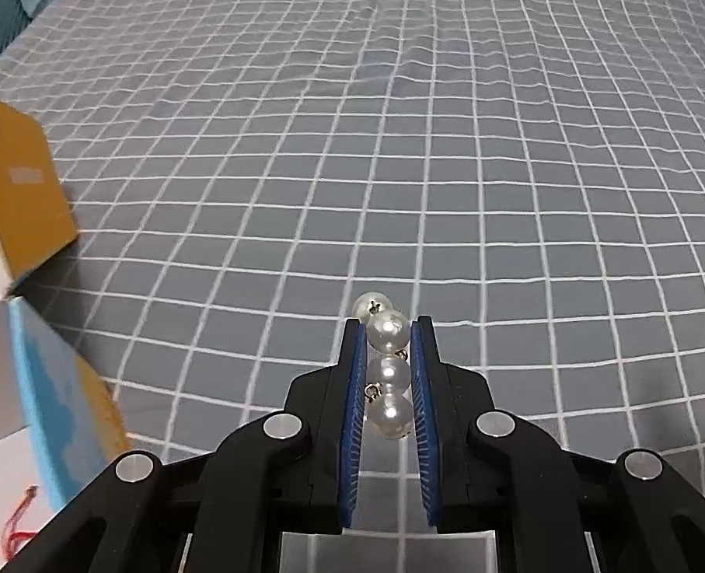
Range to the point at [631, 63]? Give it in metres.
0.543 m
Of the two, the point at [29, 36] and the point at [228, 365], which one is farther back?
The point at [29, 36]
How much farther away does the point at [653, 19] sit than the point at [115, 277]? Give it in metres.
0.236 m
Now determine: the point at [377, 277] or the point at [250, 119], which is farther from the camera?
The point at [250, 119]
